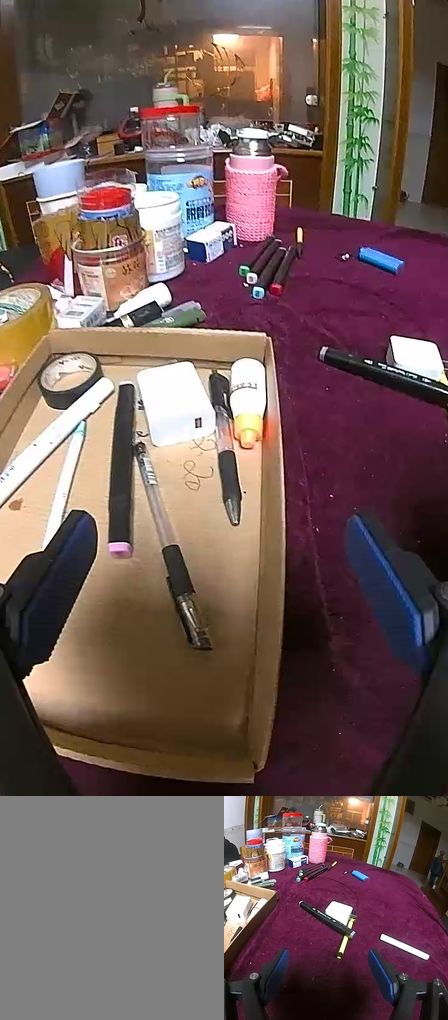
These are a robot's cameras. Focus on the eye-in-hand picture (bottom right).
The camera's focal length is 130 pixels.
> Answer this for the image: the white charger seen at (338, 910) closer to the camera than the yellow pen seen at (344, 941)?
no
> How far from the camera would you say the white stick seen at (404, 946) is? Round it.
23 centimetres
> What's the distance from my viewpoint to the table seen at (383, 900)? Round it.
39 centimetres
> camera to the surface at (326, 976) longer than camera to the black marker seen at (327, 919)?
no
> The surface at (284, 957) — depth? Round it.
9 centimetres
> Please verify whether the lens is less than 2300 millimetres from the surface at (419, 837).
no
